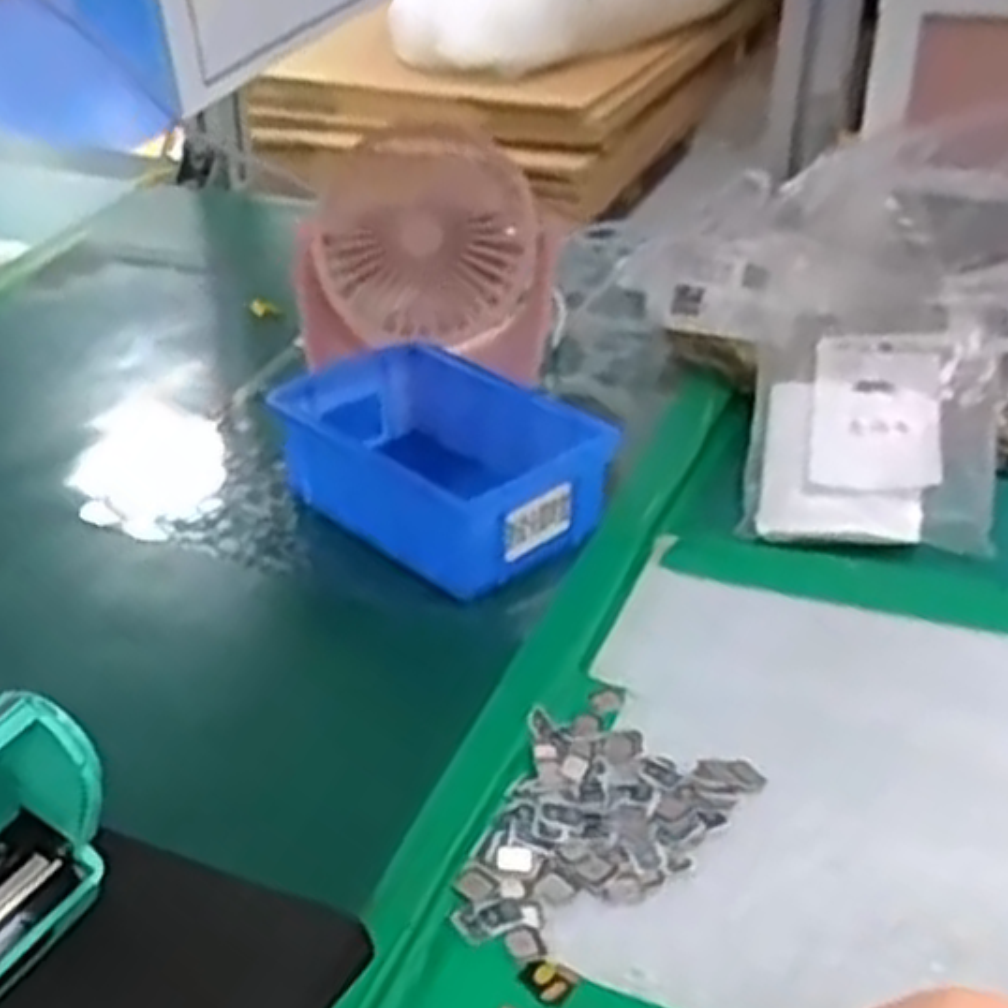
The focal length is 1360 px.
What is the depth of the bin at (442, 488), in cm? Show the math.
Edges: (266, 396), (587, 538)
Actual size ≈ 16.6 cm
Apparent size = √((587 − 266)² + (538 − 396)²) = 351 px
Depth = focal length × actual size ÷ apparent size = 1360 × 16.6 ÷ 351 = 64.3 cm
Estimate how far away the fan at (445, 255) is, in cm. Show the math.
Edges: (293, 257), (557, 257)
Actual size ≈ 13.6 cm
Apparent size = 557 − 293 = 264 px
Depth = focal length × actual size ÷ apparent size = 1360 × 13.6 ÷ 264 = 70.1 cm
